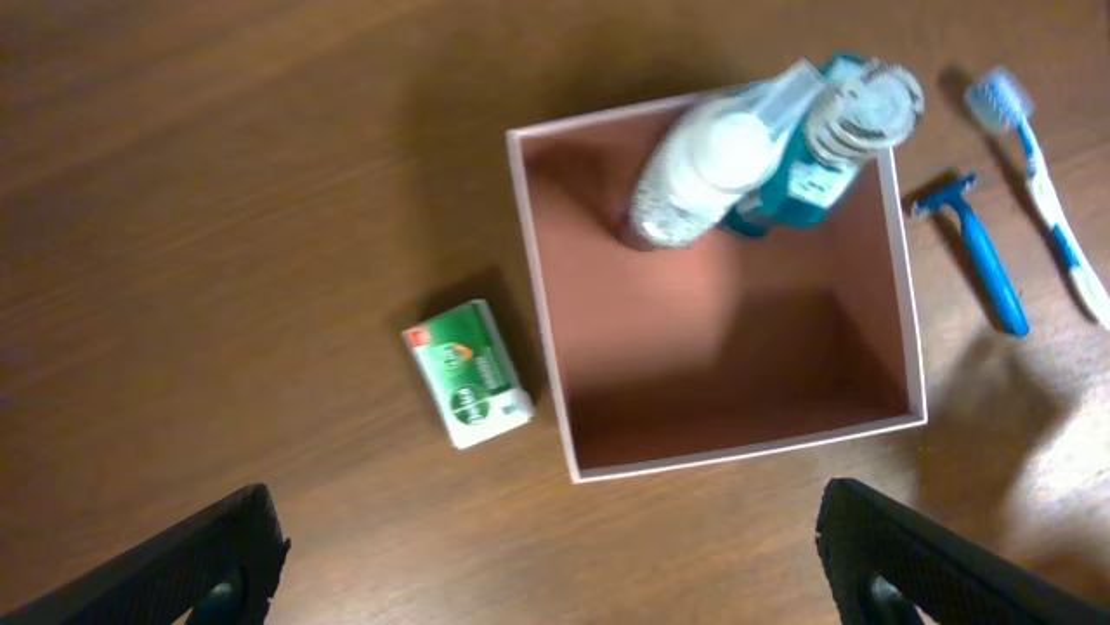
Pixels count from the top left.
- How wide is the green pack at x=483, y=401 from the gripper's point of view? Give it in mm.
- About 55 millimetres
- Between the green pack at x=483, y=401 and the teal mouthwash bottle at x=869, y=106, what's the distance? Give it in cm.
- About 26.9 centimetres
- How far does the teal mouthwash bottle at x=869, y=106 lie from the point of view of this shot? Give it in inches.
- About 8.0 inches
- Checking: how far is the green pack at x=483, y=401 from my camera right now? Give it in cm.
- About 37.1 centimetres
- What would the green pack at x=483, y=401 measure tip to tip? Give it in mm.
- About 88 millimetres
